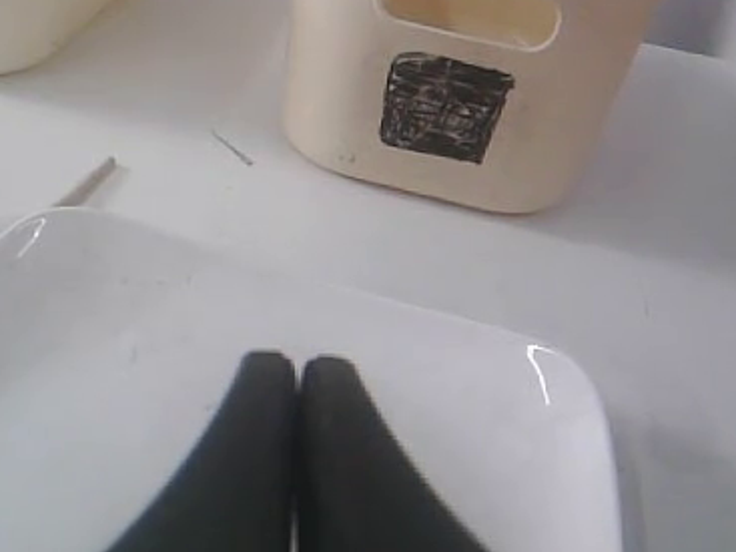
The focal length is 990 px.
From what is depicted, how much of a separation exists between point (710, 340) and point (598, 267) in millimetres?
58

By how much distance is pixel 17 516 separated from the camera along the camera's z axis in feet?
0.992

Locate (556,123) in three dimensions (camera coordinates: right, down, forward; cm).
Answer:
(8.5, -6.9, 44.8)

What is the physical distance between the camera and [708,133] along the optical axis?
0.605 meters

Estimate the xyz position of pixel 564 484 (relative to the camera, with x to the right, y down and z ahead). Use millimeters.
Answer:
(66, 69, 353)

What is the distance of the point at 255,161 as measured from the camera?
491 mm

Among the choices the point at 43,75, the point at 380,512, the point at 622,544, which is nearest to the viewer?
the point at 380,512

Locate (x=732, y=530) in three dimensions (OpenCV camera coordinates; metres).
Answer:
(0.123, 0.085, 0.361)

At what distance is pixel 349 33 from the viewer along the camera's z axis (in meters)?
0.430

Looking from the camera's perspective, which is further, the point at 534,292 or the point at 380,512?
the point at 534,292

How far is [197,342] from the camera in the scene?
37.2 cm

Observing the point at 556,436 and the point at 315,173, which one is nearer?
the point at 556,436

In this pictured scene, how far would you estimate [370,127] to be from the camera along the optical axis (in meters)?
0.465

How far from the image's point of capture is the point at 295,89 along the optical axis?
0.480m

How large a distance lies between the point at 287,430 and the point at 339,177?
40.1cm

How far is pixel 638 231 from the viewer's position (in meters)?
0.504

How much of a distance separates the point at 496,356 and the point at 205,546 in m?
0.317

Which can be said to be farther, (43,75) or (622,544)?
(43,75)

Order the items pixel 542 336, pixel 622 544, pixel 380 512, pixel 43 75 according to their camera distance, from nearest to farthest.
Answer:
pixel 380 512 → pixel 622 544 → pixel 542 336 → pixel 43 75

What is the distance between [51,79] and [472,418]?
0.302 m

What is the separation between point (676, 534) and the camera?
0.354 meters

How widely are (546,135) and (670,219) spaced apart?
10.3 cm

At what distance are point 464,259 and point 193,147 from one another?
148mm
